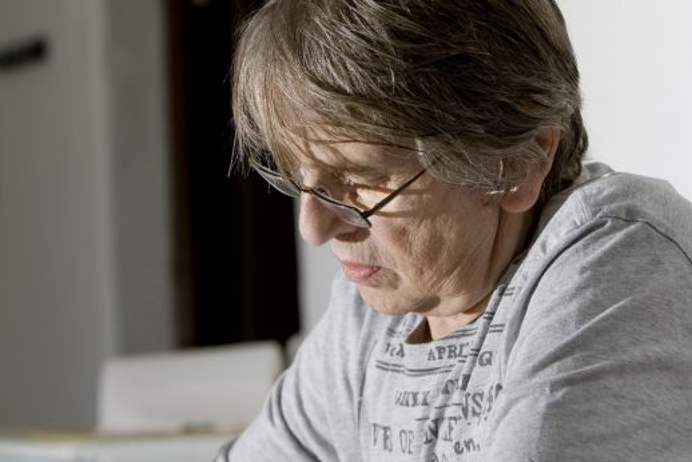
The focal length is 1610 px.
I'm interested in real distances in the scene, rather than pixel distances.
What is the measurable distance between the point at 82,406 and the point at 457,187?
3.11 m

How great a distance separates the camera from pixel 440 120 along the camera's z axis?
3.86 ft

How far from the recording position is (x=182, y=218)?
13.5 feet

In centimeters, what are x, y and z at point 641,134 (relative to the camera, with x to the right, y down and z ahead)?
(40, -13, 219)

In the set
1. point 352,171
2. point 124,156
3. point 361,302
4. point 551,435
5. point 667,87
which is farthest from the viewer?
point 124,156

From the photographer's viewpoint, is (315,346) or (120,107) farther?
(120,107)

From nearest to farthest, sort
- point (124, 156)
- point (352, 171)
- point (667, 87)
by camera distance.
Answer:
point (352, 171), point (667, 87), point (124, 156)

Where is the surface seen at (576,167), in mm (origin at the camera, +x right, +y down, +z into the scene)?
(189, -52, 1327)

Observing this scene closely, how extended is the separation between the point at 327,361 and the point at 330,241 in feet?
0.67

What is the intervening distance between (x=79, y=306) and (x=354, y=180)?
302 cm

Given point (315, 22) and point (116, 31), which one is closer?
point (315, 22)

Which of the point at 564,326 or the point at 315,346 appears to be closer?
the point at 564,326

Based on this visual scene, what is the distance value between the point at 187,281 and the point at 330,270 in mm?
1315

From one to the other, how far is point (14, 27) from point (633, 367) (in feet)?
11.8

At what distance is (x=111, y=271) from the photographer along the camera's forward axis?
406 centimetres

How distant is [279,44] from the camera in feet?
4.03

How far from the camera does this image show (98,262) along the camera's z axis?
13.5 feet

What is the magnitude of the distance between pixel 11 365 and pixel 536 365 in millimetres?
3556

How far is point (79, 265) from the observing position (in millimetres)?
4157

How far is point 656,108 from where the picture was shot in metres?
2.15

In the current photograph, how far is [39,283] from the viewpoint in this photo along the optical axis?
4.34 m

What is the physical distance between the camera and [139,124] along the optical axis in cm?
409

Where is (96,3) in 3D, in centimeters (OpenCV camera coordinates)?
(-63, -58, 408)
